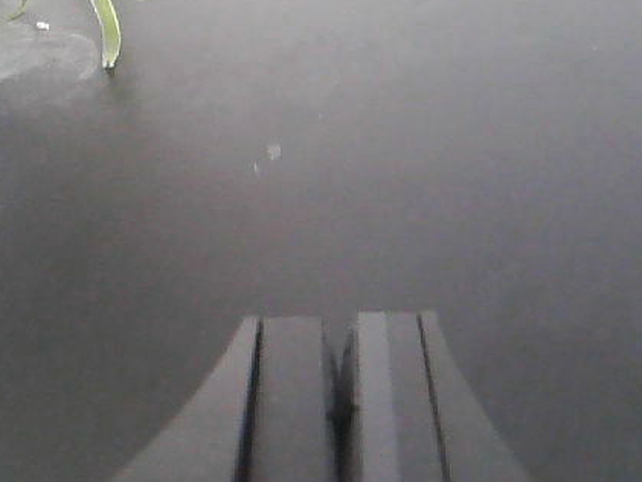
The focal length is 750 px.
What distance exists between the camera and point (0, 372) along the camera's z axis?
305mm

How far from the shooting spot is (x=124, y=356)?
30.4 centimetres

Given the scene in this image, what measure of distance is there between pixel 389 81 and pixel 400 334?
34.8cm

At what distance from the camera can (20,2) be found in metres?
0.620

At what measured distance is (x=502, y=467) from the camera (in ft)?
0.281

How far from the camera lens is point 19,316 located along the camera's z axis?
32.8cm

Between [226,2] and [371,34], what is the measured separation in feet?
0.442

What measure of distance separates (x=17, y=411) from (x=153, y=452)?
0.736 feet

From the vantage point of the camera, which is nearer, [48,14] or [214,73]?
[214,73]

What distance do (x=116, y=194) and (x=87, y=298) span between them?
75 millimetres

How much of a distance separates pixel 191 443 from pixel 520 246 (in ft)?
0.825

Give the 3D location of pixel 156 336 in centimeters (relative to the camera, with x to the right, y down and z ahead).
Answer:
(-6.6, 3.8, 31.1)

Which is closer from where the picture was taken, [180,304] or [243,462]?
[243,462]

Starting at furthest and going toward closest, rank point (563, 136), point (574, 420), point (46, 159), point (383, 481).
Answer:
point (46, 159), point (563, 136), point (574, 420), point (383, 481)

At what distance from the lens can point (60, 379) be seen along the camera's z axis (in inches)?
11.80

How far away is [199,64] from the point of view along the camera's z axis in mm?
488

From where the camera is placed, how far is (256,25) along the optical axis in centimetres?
52.3

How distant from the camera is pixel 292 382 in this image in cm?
10.4

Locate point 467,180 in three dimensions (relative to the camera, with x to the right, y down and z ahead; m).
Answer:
(0.071, -0.029, 0.359)

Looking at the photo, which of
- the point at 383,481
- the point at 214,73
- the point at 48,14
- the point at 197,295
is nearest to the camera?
the point at 383,481

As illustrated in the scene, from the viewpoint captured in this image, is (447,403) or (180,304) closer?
(447,403)

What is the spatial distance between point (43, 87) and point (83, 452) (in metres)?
0.298

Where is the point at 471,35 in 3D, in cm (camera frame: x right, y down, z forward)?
(9.6, -13.1, 46.8)
